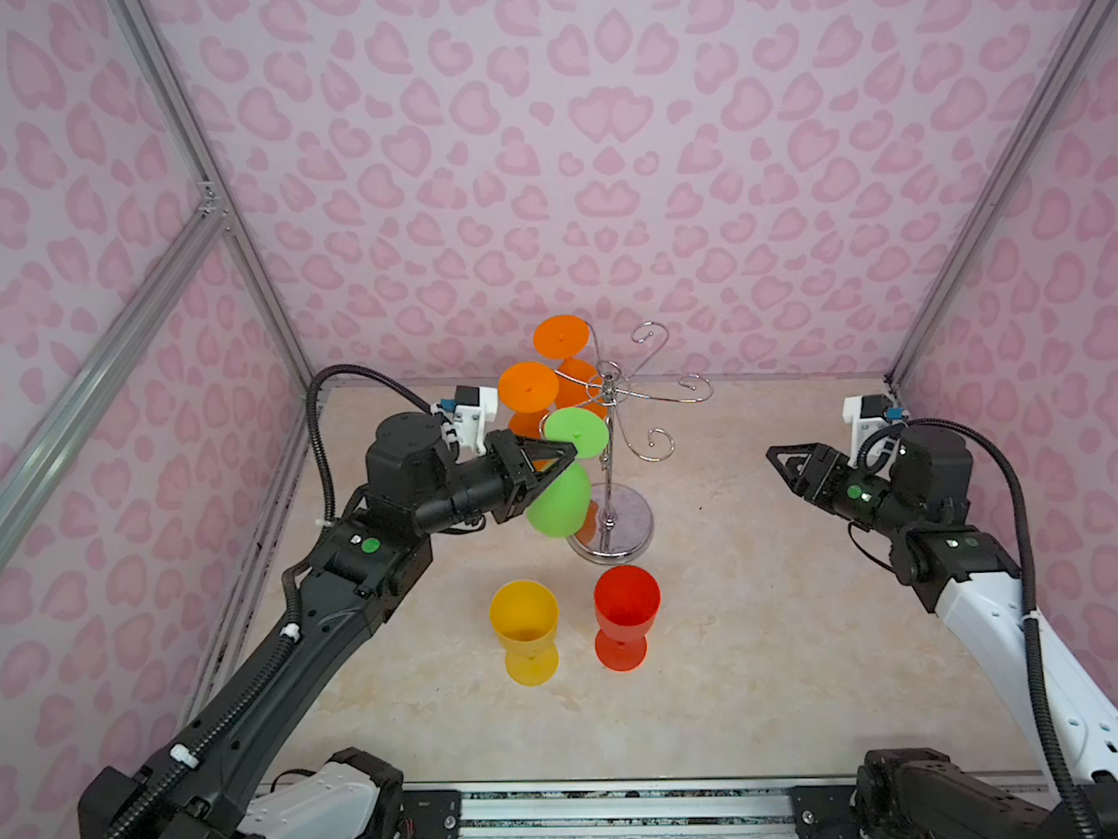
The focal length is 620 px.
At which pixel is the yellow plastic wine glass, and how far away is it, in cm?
(522, 612), 80.4 cm
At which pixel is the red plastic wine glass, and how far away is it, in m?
(626, 600), 0.764 m
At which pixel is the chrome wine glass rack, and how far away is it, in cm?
(618, 526), 104.2 cm
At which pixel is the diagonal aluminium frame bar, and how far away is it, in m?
(88, 398), 0.672 m
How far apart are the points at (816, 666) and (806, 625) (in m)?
0.060
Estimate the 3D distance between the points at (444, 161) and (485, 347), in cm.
36.5
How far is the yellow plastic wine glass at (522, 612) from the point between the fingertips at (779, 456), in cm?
39.0
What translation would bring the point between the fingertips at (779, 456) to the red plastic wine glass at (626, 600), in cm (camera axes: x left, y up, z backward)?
20.0, -17.8, 2.9
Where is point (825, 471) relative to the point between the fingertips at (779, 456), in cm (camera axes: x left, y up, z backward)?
-1.5, -1.4, 10.5
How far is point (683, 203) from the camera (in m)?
0.986
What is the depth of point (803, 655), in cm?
88.6
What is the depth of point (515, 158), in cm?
93.1
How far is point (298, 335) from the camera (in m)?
1.173
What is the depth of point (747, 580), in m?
0.956
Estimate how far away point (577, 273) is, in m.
1.081
